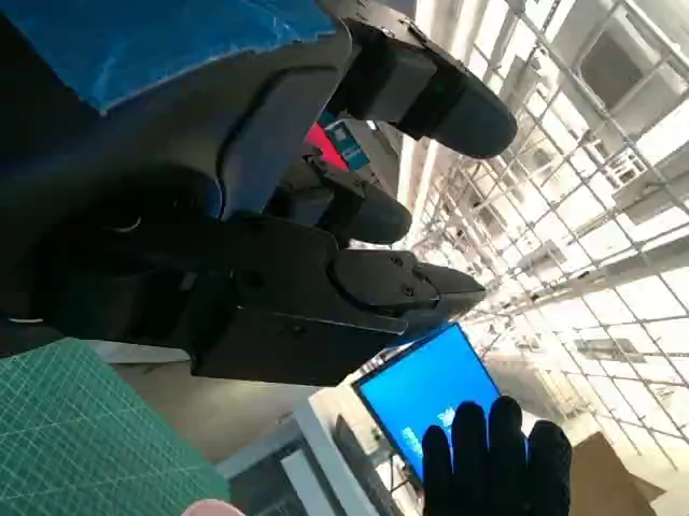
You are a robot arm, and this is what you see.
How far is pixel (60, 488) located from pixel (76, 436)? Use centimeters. ~5 cm
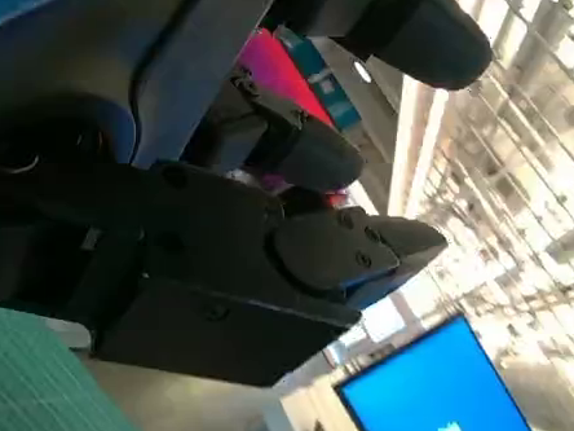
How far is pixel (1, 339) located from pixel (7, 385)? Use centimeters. ~4 cm
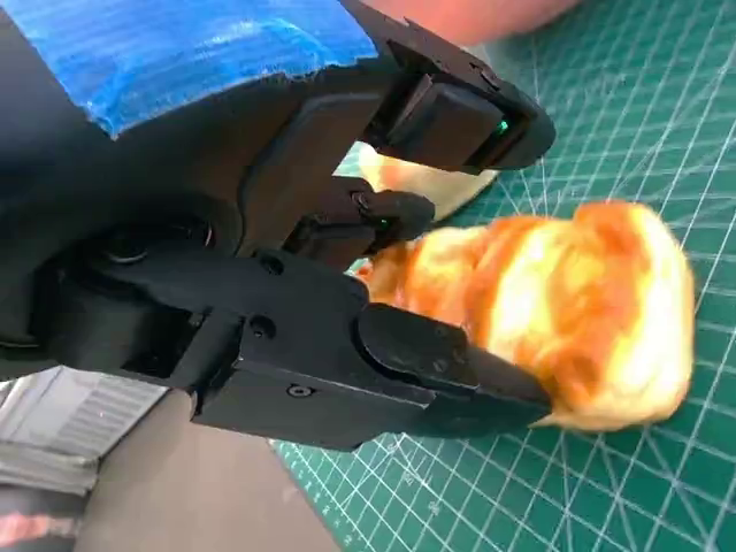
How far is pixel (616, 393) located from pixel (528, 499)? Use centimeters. ~5 cm
